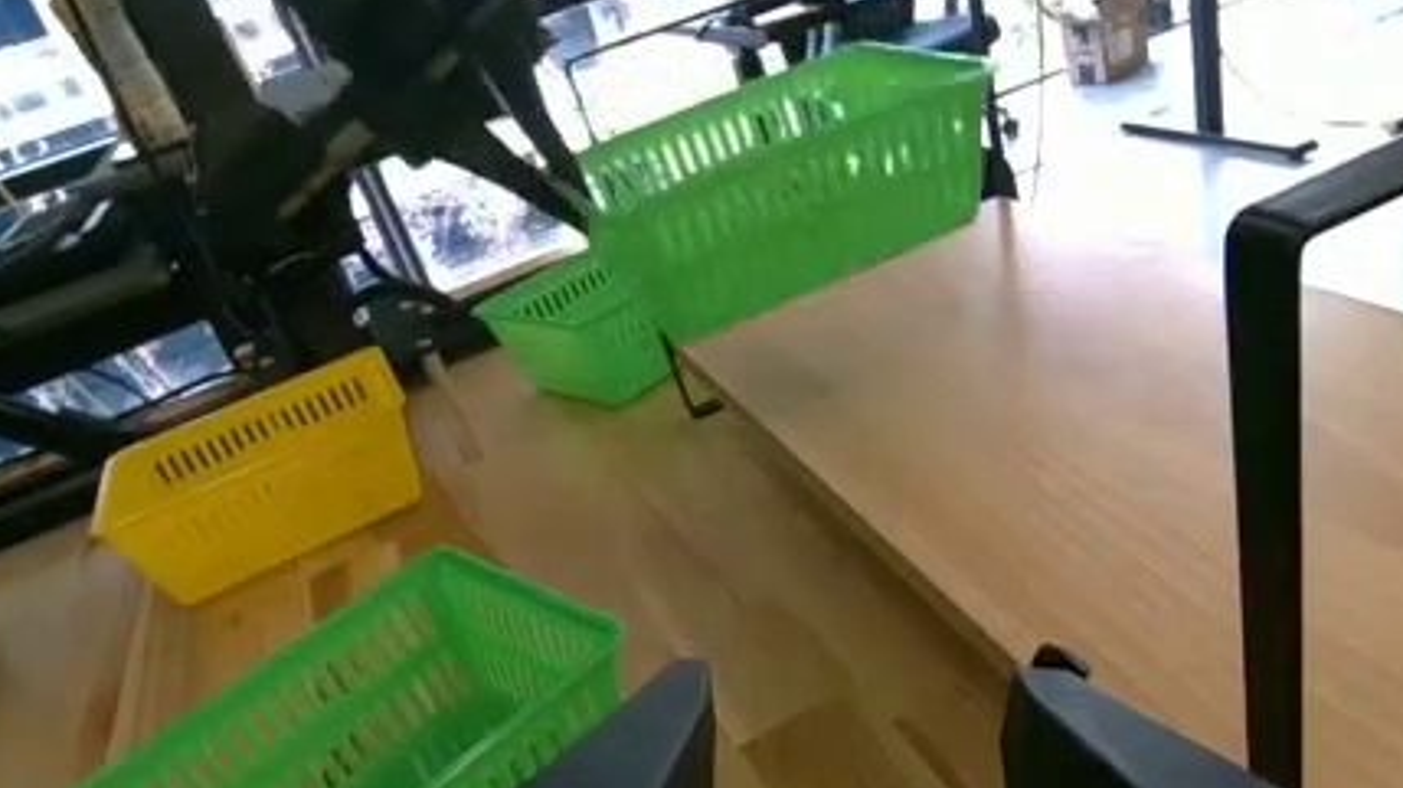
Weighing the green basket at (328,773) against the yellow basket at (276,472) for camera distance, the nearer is the green basket.
